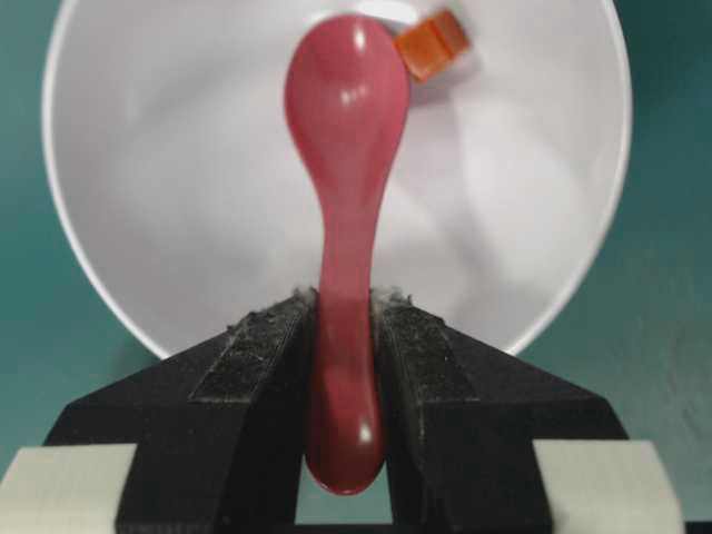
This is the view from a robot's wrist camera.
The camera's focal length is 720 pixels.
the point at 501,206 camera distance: 20.0 centimeters
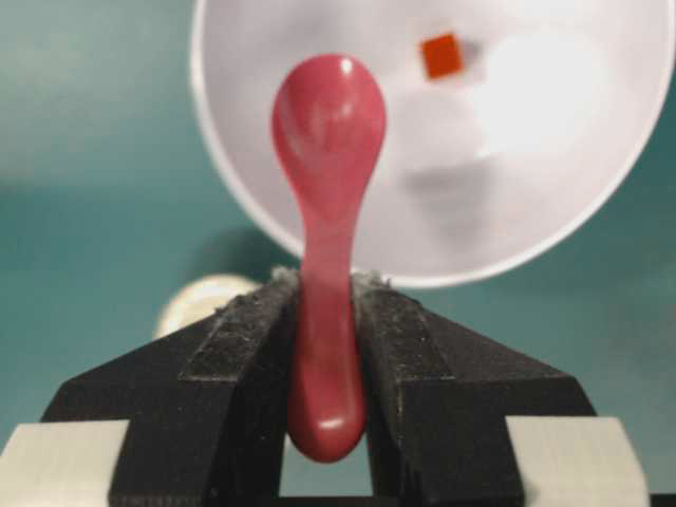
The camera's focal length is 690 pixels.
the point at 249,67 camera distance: 25.9 centimeters
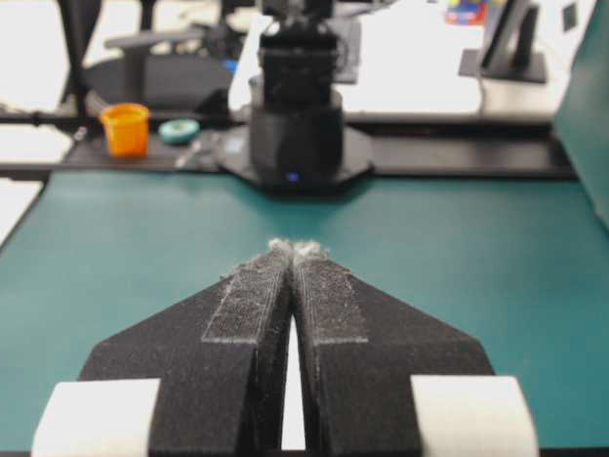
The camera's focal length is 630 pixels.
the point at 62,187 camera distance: 79.8 centimeters
